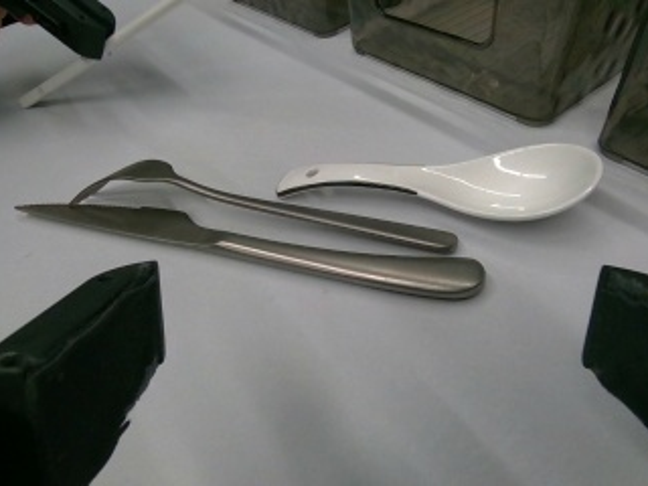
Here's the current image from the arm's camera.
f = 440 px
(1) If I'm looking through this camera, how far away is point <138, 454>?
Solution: 5.5in
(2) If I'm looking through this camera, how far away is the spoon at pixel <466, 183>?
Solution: 7.2in
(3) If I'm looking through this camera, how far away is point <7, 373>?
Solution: 2.0in
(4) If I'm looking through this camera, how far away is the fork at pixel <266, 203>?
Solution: 7.8in
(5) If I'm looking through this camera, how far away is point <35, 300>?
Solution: 7.5in
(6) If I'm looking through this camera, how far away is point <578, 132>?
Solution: 8.2in
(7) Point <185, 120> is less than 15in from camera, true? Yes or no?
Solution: yes
